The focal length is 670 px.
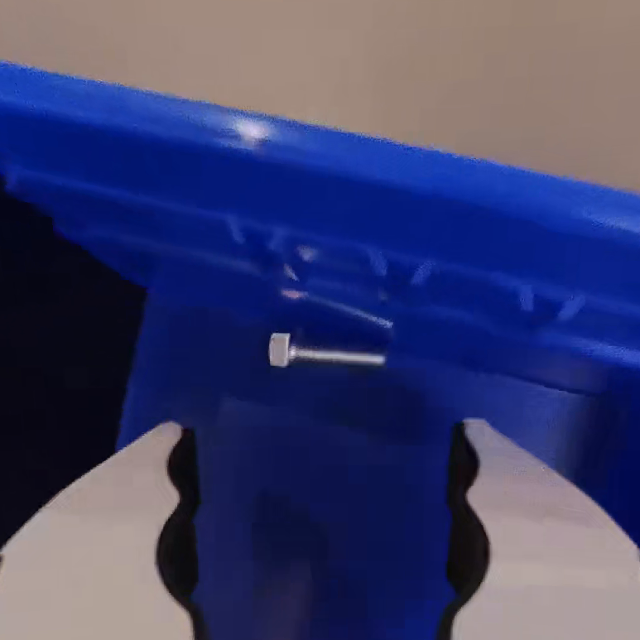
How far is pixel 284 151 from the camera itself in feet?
0.29

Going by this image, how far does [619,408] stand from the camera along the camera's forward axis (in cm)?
16.7

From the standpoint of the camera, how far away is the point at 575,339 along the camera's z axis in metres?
0.13

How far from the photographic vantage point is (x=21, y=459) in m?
0.14

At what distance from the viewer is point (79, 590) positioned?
3.14 inches
